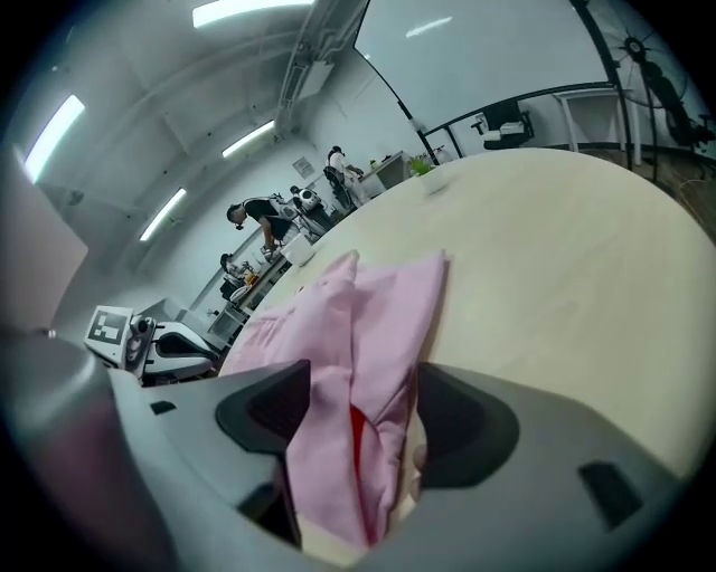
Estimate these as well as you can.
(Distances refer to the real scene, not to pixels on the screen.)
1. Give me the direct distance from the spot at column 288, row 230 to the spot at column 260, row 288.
The segment joining the spot at column 288, row 230 and the spot at column 260, row 288 has a length of 2.6 ft.
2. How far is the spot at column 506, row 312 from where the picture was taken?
The scene depth at the spot at column 506, row 312 is 0.3 ft.
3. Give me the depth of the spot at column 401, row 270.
The scene depth at the spot at column 401, row 270 is 0.6 ft.
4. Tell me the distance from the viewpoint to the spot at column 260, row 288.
The distance between the lens and the spot at column 260, row 288 is 4.7 ft.
